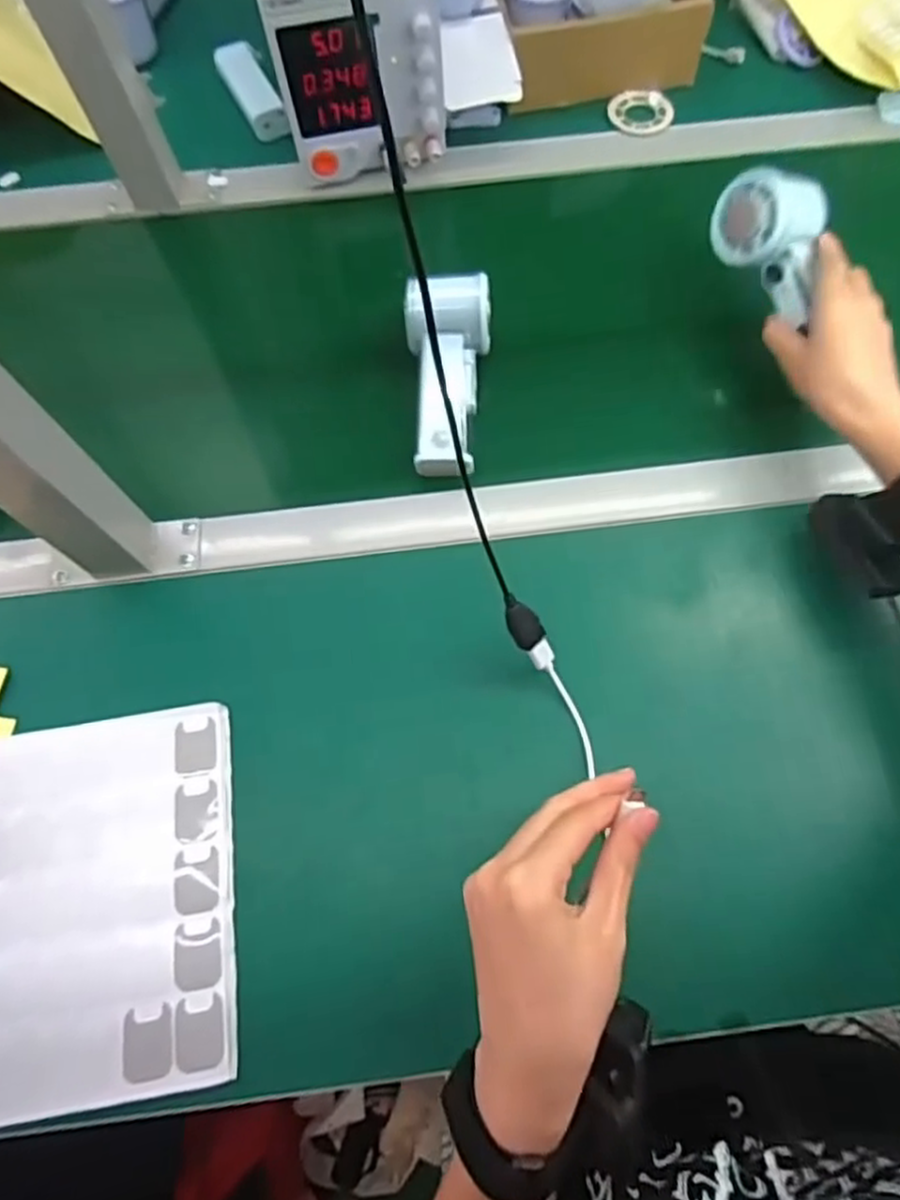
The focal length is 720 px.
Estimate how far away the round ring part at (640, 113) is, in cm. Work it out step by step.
Endpoints: (606, 113), (675, 113)
Real size ≈ 6.3 cm
Size in pixels = 675 − 606 = 69 px
Distance from the camera = focal length × real size / size in pixels = 720 × 6.3 / 69 = 65.7 cm
